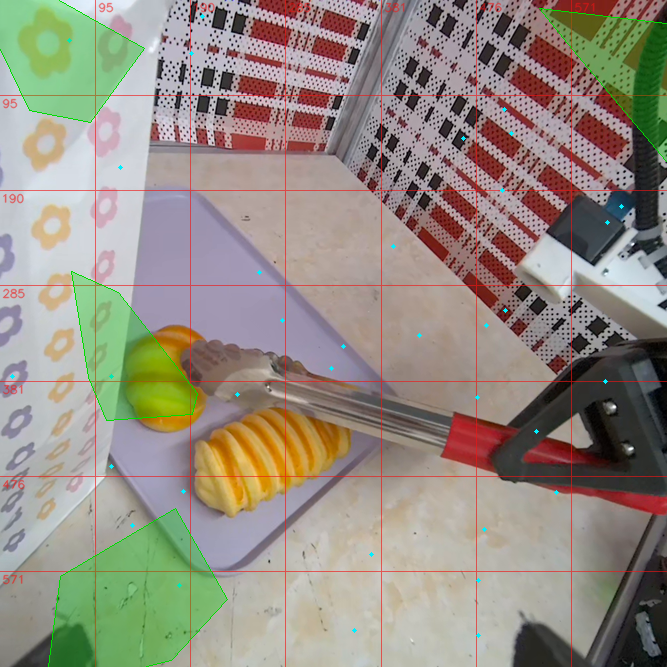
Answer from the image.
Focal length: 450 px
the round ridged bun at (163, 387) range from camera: 0.332 meters
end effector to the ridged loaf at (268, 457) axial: 0.210 meters
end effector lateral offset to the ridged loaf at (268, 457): left by 0.020 meters
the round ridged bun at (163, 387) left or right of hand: left
